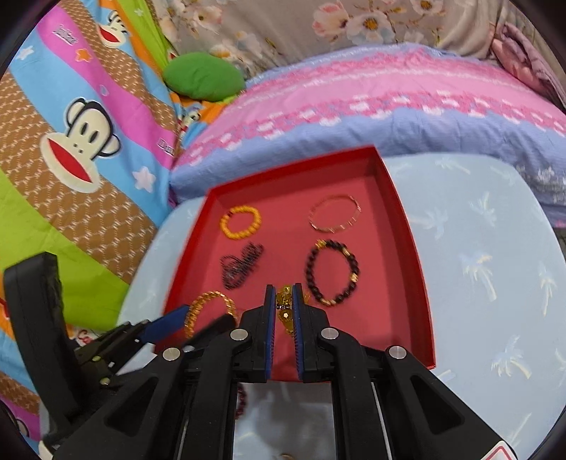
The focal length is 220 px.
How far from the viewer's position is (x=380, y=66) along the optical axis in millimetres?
495

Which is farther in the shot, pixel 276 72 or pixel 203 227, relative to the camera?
pixel 276 72

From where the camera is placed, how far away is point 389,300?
0.558 feet

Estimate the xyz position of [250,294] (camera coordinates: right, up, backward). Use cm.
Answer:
(-3.7, -6.1, -23.1)

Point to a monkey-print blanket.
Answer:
[81, 134]

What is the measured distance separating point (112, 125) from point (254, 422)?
573 millimetres

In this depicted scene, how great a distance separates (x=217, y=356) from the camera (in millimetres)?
65

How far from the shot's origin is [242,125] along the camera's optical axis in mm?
474

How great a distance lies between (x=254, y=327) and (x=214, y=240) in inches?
9.31

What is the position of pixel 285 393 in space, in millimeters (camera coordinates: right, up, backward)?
(1, -132, -154)

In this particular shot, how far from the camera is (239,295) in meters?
0.23

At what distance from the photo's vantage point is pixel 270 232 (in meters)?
0.28

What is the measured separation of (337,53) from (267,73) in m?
0.35

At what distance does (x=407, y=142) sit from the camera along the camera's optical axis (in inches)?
10.86

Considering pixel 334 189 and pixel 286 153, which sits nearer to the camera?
pixel 334 189

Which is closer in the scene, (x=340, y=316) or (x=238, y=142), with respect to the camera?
(x=340, y=316)

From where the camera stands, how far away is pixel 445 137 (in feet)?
0.80

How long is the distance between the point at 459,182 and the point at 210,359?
305 millimetres
